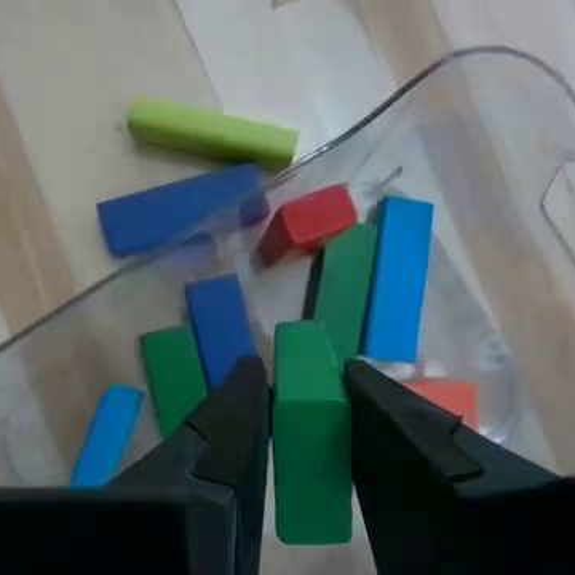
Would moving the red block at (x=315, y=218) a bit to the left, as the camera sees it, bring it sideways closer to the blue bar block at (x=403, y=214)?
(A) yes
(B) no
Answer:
B
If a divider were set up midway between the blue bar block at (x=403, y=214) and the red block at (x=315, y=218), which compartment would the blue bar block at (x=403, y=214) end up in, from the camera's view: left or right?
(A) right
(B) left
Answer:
A
